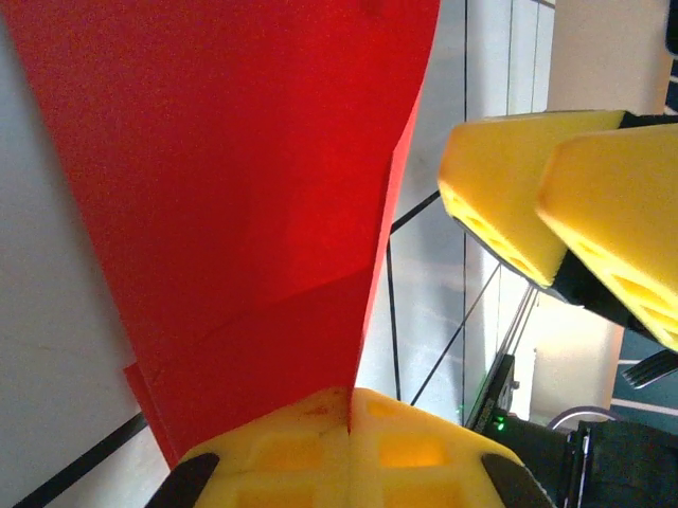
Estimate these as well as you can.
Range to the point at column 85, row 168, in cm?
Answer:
7.0
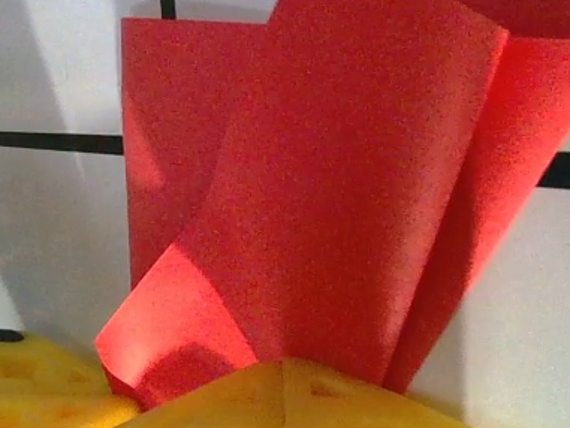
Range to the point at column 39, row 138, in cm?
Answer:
13.8
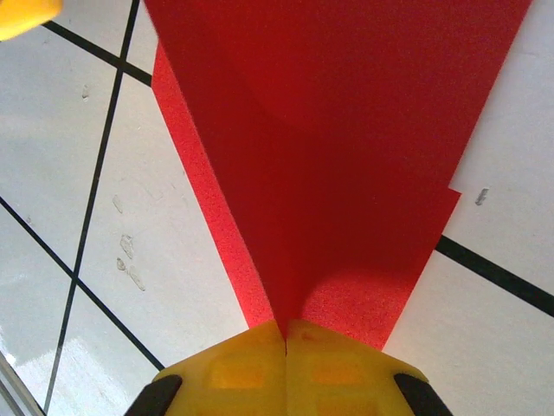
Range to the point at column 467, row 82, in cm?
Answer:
7.1
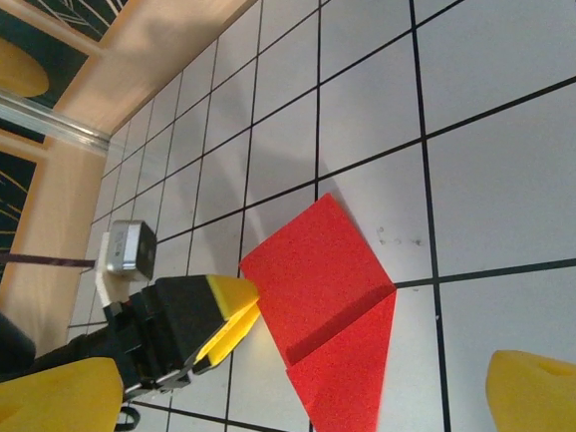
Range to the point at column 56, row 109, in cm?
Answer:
82.0
